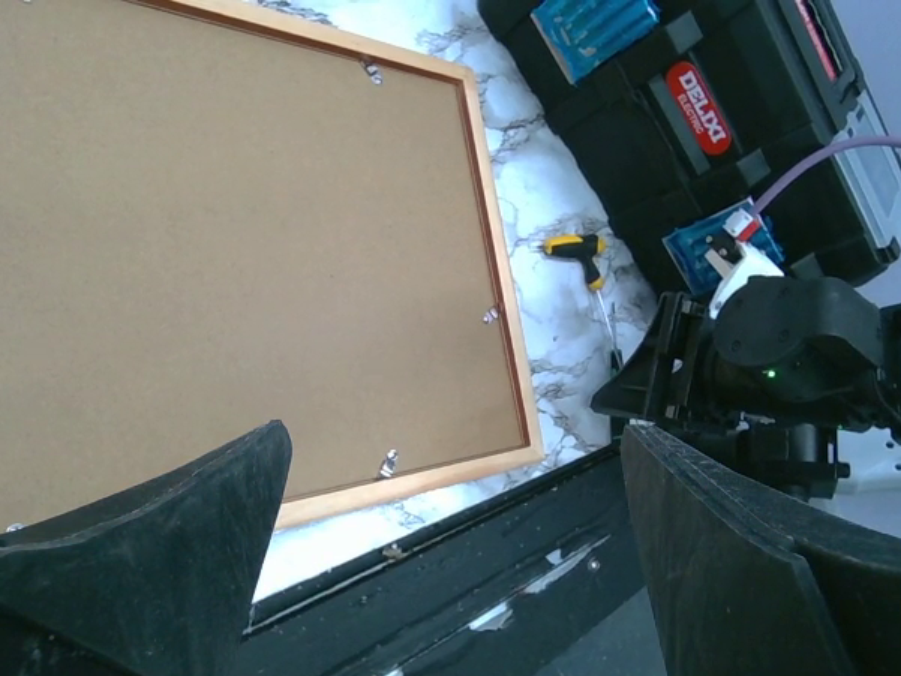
Does the brown backing board at column 251, row 236 lie left or right of the jaws?
(1) right (2) left
2
How far to go forward till I'm level with the brown backing board at column 251, row 236?
(1) 5.2 inches (2) 8.7 inches
2
